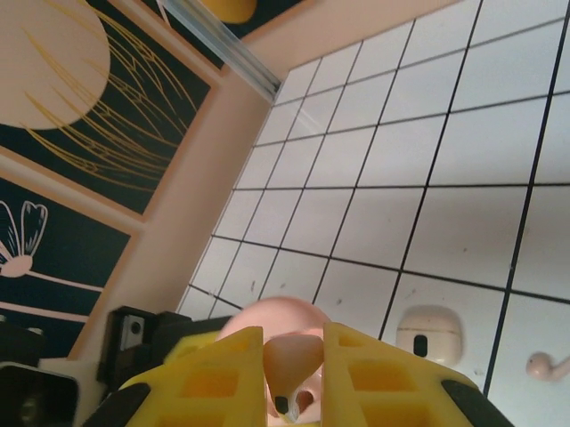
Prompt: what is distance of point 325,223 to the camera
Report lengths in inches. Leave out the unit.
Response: 18.6

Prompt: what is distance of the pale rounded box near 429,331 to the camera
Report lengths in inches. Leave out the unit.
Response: 11.5

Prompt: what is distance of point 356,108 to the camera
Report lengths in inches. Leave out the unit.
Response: 21.3

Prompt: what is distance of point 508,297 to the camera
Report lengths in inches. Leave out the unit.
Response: 11.2

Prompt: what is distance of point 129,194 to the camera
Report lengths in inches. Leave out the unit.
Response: 25.6

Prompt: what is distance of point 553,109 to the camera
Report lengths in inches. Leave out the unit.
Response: 12.9

